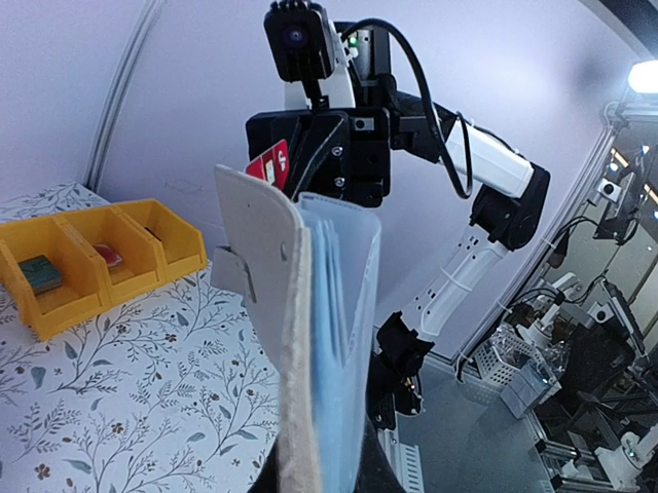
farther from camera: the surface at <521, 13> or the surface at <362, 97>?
surface at <521, 13>
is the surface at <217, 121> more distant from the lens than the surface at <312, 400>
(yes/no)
Yes
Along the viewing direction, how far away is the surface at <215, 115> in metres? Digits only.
0.681
